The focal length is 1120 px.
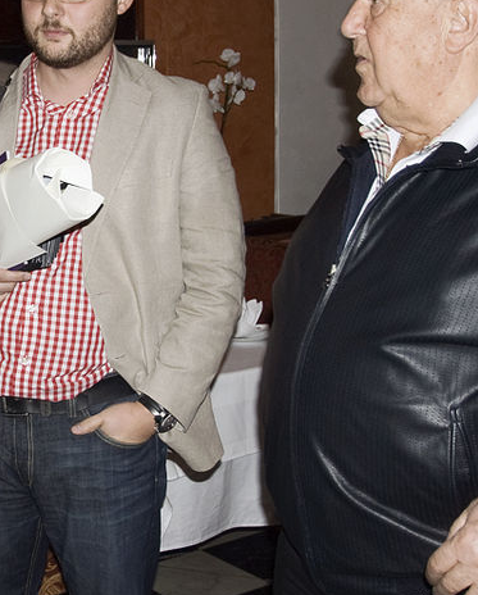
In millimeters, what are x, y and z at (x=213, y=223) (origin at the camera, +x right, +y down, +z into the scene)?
(-49, -141, 2137)

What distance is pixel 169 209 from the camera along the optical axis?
6.96 ft

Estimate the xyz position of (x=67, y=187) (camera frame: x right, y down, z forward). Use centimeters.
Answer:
(-27, -18, 180)

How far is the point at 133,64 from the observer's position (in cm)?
224

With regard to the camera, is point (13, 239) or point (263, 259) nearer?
point (13, 239)

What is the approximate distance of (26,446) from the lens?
2.10m

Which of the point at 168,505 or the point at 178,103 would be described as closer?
the point at 178,103

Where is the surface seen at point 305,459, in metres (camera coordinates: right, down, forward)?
(0.09, 0.22, 1.54)

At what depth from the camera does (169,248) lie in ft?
6.99

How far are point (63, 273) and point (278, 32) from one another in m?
3.63

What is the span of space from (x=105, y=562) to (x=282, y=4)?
3.84 metres

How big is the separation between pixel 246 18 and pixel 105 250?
349cm

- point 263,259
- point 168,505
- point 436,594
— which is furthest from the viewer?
point 263,259

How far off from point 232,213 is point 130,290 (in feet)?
0.85

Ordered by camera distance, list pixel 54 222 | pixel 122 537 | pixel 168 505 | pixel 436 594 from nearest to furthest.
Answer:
pixel 436 594 < pixel 54 222 < pixel 122 537 < pixel 168 505

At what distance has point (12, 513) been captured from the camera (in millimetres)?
2180

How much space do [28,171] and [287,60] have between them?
3.84 m

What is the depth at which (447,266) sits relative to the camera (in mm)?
1392

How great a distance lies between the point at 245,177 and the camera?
5.43 meters

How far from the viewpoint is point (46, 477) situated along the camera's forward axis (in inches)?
82.9

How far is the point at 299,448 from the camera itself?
1550 millimetres

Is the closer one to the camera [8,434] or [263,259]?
[8,434]

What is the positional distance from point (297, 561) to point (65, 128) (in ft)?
3.09
